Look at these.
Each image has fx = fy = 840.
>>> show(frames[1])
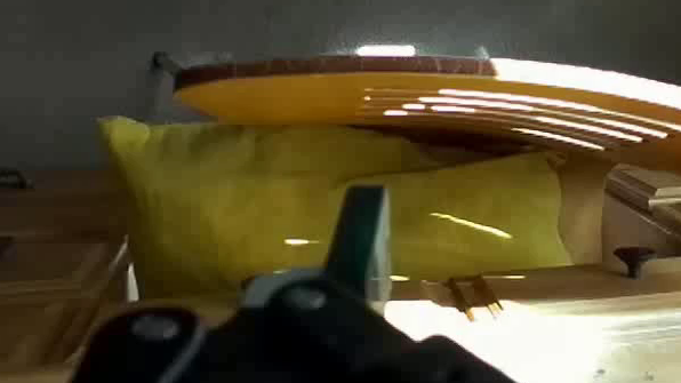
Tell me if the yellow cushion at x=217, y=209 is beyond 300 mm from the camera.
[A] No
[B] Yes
B
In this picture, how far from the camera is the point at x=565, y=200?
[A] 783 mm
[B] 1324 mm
A
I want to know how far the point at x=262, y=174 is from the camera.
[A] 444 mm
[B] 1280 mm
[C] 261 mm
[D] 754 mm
D
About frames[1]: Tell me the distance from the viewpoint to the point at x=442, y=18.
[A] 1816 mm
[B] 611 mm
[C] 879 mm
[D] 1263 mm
D
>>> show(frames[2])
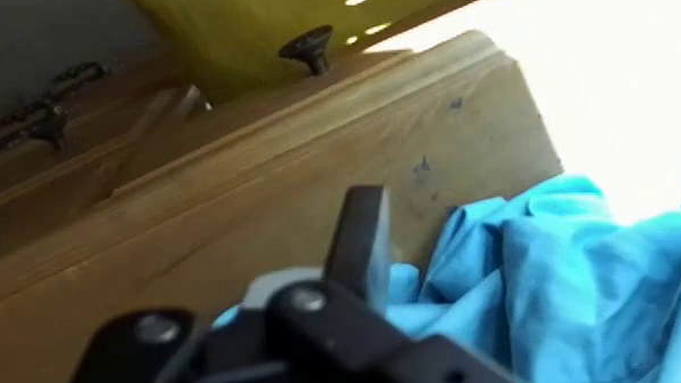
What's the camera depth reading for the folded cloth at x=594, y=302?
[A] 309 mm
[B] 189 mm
A
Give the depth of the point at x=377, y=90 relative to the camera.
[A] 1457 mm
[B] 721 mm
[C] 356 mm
C
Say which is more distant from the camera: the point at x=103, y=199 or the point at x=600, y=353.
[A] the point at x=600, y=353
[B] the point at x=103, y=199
B
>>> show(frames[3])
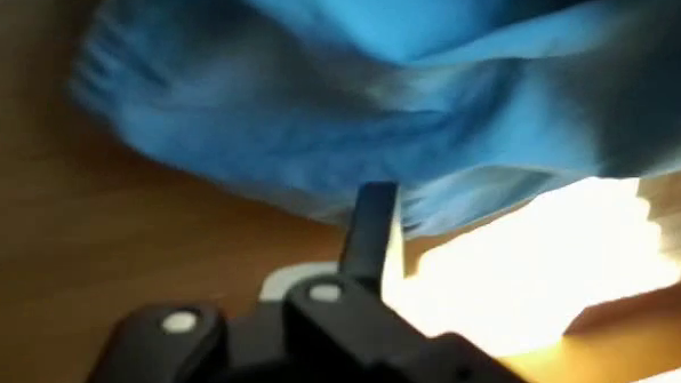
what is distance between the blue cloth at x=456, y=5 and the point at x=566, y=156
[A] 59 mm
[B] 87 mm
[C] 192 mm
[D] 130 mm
B
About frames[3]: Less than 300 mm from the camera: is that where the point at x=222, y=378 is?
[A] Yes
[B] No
A
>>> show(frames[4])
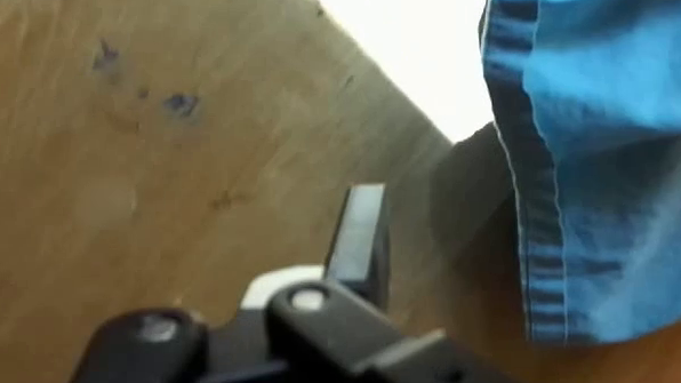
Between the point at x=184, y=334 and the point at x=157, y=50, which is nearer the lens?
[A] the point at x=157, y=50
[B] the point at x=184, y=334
B
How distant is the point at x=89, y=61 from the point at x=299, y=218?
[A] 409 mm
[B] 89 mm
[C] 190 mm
B
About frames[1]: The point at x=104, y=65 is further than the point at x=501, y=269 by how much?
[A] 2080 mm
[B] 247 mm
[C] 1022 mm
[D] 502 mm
D
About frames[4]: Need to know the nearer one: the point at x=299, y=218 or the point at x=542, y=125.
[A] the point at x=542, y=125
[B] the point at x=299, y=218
A
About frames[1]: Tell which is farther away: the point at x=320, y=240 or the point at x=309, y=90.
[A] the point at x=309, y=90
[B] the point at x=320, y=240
B
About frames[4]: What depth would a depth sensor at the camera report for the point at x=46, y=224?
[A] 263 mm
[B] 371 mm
A
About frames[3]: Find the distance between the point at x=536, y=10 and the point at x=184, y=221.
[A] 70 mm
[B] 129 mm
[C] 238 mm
C
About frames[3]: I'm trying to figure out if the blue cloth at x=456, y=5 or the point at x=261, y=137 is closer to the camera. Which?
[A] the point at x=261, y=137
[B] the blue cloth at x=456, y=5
B
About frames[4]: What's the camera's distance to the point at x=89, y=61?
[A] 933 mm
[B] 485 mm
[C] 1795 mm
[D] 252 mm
D
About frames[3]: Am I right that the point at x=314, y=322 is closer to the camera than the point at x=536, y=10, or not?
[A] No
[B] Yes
B
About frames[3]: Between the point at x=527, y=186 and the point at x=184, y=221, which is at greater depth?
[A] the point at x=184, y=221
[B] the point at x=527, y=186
A
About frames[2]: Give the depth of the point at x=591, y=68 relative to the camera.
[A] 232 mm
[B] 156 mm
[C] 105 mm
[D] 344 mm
D
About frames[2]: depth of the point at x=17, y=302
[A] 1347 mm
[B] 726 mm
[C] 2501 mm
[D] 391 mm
D
